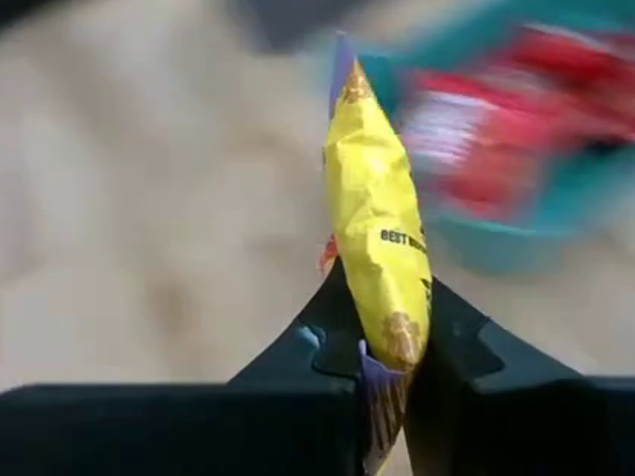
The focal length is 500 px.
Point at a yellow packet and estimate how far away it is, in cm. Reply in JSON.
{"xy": [379, 237], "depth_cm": 7.9}
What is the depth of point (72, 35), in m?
0.45
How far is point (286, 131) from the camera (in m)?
0.33
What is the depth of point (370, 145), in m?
0.09
